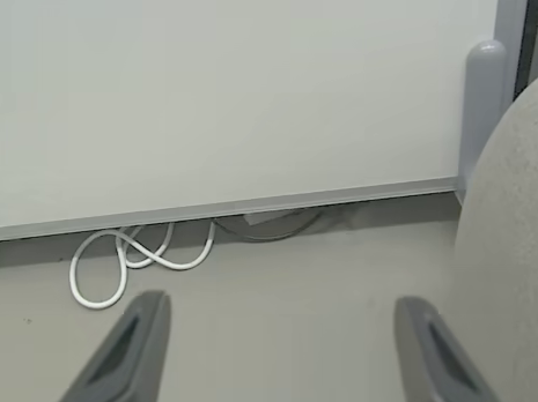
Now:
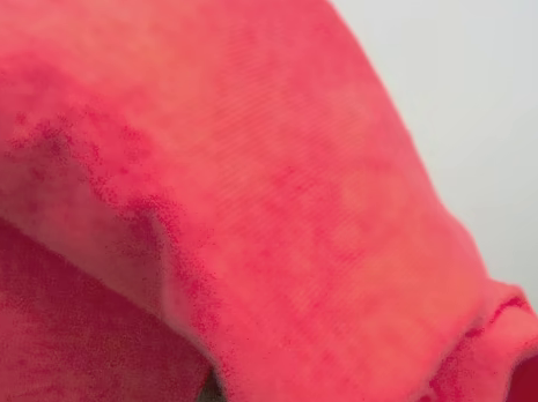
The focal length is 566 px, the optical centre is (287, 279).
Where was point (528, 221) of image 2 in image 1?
[290, 64]
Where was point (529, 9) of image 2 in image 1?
out of view
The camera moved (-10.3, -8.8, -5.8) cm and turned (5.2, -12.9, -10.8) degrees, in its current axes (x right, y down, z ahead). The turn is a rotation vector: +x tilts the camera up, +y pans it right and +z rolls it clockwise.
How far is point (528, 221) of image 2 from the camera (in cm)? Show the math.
In image 1: (290, 64)
Lens distortion: small
Without the rotation = (290, 64) rotated by (-5.2, 12.9, 10.8) degrees = (453, 131)
Parallax in y = 131 − 221 = -90 px
Pixels from centre = 131 − 279 = -148 px
Depth = (focal length × move down − pixels from centre × move ahead) ÷ parallax = (566 × (-8.8) − (-148) × (-5.8)) ÷ (-90) = (-4980.8 − 858.4) ÷ (-90) = -5839.2 ÷ (-90) = 64.9 cm
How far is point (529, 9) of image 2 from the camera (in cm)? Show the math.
In image 1: out of view, so can't triangulate
Depth ≈ 52.2 cm
